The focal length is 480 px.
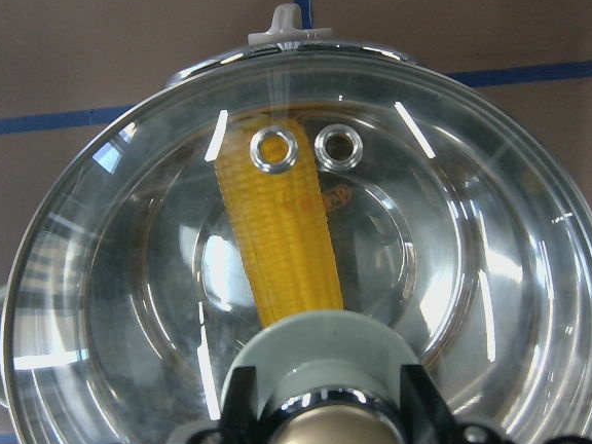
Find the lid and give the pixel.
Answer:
(495,279)

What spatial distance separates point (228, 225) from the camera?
0.27m

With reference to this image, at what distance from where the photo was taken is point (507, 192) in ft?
0.67

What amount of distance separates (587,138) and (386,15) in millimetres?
155

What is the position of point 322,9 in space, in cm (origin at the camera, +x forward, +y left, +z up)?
(28.8, -1.6, 13.0)

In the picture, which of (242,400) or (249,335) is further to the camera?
(249,335)

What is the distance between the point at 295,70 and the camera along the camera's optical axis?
0.596 ft

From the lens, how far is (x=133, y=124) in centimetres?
17.9

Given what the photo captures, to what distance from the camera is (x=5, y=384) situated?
18.6 centimetres

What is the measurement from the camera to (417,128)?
0.662ft

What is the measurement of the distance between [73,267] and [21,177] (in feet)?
0.52

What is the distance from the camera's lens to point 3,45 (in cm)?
29.2

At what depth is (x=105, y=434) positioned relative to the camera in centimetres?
21.8

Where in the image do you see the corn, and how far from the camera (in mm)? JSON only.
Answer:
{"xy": [285, 248], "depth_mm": 228}

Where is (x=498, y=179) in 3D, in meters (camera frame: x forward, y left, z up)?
(0.203, -0.087, 0.018)

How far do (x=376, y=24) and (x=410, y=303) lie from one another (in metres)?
0.17

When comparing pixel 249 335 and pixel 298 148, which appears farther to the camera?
pixel 249 335

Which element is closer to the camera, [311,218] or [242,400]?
[242,400]

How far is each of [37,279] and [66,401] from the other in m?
0.06
